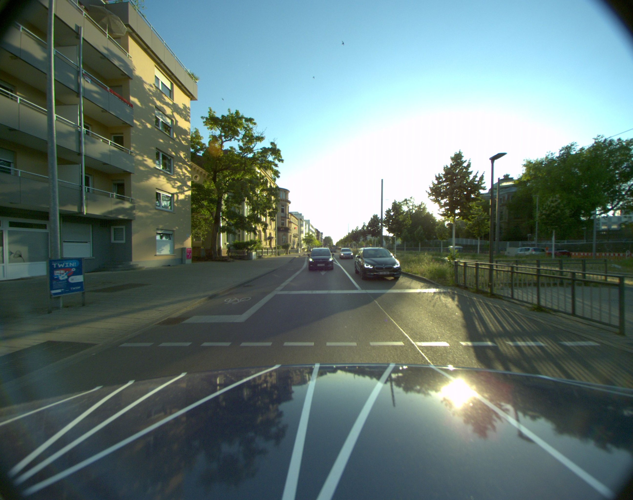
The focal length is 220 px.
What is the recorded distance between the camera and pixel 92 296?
7326mm

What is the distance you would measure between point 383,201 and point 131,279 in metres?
24.9

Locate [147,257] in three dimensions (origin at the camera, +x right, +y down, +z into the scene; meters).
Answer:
(-11.04, 0.35, 14.42)

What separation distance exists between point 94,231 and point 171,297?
31.5 feet

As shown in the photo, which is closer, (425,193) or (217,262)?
(425,193)

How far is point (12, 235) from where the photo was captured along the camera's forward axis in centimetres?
947

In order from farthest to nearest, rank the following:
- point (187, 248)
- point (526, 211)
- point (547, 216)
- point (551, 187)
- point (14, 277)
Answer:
1. point (526, 211)
2. point (551, 187)
3. point (547, 216)
4. point (187, 248)
5. point (14, 277)

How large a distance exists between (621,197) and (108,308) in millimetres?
86223

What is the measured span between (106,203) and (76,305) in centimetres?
796

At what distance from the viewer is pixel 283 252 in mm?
43564

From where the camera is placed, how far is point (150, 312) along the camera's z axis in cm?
584

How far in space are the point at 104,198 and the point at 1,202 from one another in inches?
214

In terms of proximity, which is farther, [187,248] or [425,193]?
[187,248]

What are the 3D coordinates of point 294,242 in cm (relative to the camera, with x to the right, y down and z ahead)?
(-805, -363, 7831)

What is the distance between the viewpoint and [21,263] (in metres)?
9.73

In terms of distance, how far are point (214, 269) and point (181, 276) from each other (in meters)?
3.95

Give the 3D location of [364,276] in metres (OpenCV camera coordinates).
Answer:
(2.29, 1.17, 10.87)

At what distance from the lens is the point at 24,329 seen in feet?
15.1

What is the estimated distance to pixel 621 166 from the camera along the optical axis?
50157mm

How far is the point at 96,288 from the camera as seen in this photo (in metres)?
8.42

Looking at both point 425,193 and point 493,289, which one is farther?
point 425,193

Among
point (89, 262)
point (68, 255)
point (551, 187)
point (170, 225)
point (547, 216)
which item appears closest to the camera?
point (68, 255)

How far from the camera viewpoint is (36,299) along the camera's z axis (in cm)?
677
